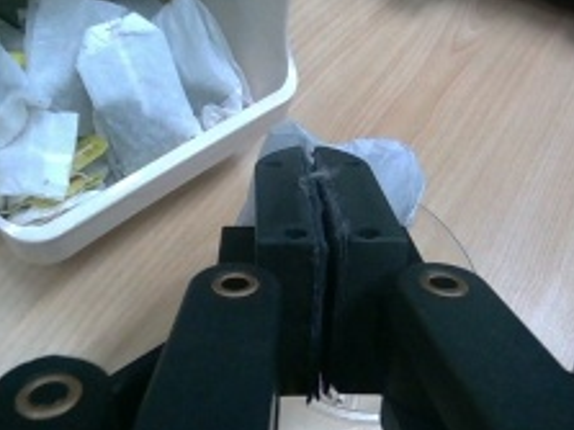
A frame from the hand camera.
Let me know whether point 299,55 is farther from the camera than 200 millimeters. yes
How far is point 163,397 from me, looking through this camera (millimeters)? The depth is 55 millimeters.
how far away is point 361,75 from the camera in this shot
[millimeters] About 333 millimeters.
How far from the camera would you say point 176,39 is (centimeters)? It's 23.2 centimeters away.
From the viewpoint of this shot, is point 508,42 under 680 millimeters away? yes
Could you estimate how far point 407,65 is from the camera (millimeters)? The camera is 344 millimeters from point 407,65.
